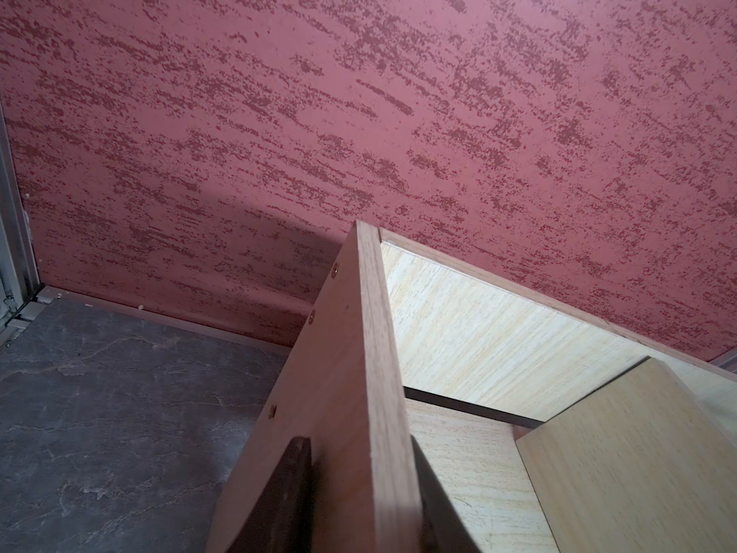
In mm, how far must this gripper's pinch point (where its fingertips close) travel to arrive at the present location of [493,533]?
171

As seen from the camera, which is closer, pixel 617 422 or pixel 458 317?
pixel 458 317

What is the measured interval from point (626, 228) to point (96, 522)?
2.275 ft

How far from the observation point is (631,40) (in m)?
0.304

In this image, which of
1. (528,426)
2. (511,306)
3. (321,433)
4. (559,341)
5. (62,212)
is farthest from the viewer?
(62,212)

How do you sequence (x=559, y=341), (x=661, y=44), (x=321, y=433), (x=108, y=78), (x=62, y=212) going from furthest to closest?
(x=62, y=212)
(x=661, y=44)
(x=108, y=78)
(x=559, y=341)
(x=321, y=433)

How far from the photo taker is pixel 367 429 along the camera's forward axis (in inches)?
2.76

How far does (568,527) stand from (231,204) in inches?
16.30

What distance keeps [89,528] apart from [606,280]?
0.708 m

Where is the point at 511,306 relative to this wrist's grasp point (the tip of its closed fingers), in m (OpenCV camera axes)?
(0.077, -0.036, 0.066)

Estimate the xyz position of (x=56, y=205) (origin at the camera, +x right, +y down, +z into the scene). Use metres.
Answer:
(-0.377, -0.081, 0.354)

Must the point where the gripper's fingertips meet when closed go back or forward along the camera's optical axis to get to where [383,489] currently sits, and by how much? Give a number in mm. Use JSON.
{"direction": "back", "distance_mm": 32}

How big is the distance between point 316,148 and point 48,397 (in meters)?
0.392

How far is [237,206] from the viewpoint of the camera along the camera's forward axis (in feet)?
1.233

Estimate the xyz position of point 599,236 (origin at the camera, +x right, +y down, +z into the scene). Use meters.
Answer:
(0.322, -0.053, 0.452)

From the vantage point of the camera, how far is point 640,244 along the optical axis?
1.532 ft

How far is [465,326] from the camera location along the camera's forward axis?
0.168m

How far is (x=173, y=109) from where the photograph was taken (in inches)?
12.04

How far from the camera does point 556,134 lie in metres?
0.355

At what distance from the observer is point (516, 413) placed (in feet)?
0.749

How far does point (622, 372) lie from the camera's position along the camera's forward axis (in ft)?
0.677

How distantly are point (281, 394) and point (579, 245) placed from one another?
1.531ft

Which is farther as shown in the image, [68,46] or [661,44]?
[661,44]

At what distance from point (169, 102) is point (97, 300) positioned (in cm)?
30.2

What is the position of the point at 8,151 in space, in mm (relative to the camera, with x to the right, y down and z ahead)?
(-386, -125, 311)

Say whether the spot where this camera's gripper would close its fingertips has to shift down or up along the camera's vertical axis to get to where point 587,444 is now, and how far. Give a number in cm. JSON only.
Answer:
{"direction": "down", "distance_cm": 5.3}

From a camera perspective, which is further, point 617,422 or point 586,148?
point 586,148
